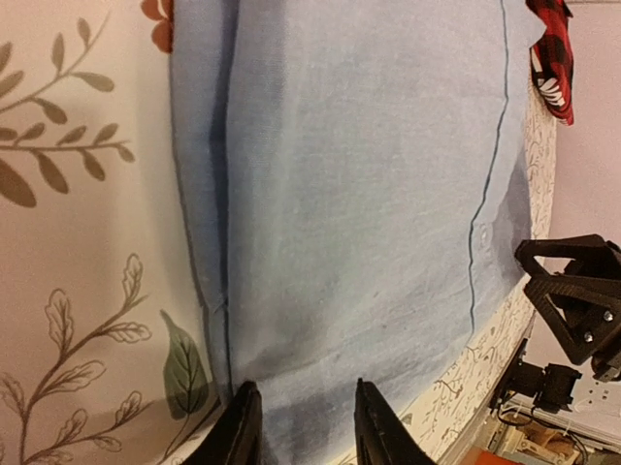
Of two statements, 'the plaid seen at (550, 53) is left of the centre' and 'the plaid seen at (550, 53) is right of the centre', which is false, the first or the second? The first.
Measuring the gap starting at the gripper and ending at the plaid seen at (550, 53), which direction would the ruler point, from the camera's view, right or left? Right.
